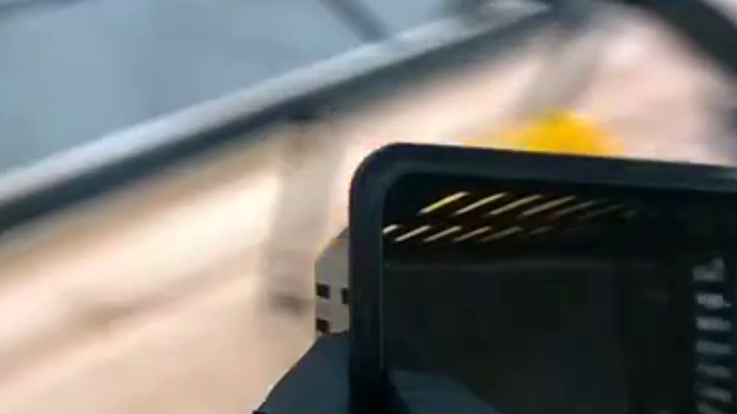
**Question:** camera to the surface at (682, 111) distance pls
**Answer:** 669 millimetres

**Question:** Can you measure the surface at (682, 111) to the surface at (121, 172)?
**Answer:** 522 millimetres

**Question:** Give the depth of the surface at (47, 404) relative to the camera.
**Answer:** 366 millimetres

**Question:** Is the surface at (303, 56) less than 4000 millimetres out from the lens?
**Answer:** yes

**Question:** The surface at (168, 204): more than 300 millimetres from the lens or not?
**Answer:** yes

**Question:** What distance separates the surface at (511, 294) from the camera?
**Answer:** 174 millimetres

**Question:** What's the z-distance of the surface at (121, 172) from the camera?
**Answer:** 466 millimetres

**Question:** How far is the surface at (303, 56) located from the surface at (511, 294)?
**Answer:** 1872 millimetres

